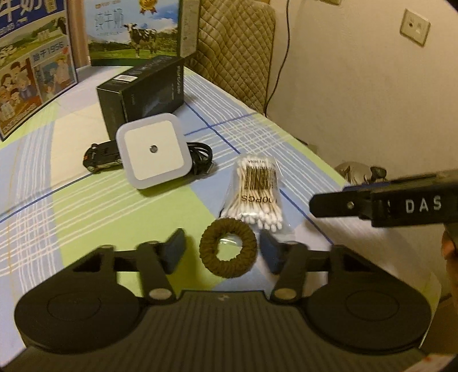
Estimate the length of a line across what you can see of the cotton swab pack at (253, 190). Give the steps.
Physical size ≈ 5.1 cm
Opposite edges: (230, 183), (280, 198)
Size in pixels = √((280 − 230)² + (198 − 183)²) = 52 px
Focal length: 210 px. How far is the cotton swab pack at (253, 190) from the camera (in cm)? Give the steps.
Depth = focal length × physical size / size in pixels = 210 × 5.1 / 52 = 20.6 cm
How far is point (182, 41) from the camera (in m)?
0.392
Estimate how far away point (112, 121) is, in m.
0.218
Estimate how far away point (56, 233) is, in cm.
15.7
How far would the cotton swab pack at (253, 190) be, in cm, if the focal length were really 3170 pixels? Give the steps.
Depth = focal length × physical size / size in pixels = 3170 × 5.1 / 52 = 310.9 cm
